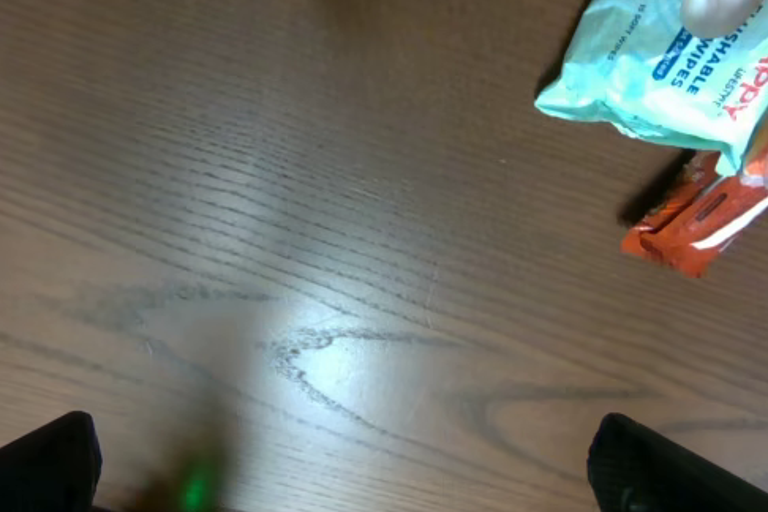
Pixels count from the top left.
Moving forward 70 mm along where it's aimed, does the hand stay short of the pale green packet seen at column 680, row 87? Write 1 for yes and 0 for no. 1
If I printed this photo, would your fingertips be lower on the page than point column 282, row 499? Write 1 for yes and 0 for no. 0.
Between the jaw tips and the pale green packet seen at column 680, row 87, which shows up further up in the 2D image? The pale green packet seen at column 680, row 87 is further up in the 2D image.
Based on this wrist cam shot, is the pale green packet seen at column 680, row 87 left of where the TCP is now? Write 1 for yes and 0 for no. 0
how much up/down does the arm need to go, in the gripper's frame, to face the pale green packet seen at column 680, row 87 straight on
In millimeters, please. Shift 47 mm up to line up.
